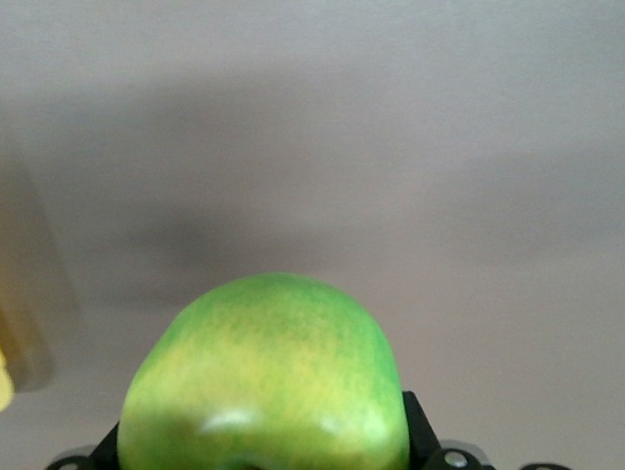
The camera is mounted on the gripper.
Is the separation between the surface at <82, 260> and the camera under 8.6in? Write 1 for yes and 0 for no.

0

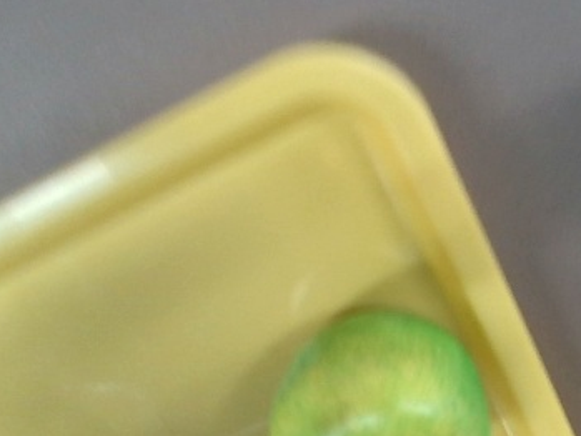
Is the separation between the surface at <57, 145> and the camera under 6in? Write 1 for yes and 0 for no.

0

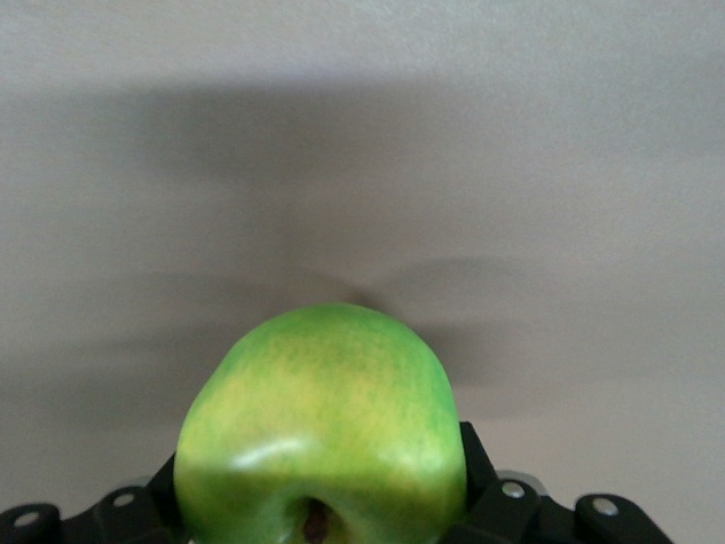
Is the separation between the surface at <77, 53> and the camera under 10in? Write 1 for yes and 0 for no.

1

